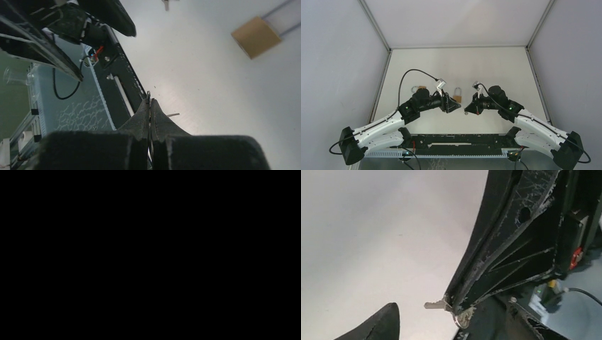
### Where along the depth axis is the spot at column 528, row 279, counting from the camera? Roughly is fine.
Looks like 219 mm.

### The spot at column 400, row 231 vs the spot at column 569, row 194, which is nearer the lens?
The spot at column 569, row 194.

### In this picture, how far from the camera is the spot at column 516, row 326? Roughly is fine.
Approximately 119 mm.

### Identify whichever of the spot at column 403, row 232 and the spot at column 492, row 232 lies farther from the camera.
I think the spot at column 403, row 232.

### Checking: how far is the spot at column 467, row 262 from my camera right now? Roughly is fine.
Its depth is about 197 mm.

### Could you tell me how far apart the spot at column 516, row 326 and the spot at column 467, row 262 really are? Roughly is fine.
Close to 83 mm.

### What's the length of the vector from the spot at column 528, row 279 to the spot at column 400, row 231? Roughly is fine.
They're about 236 mm apart.

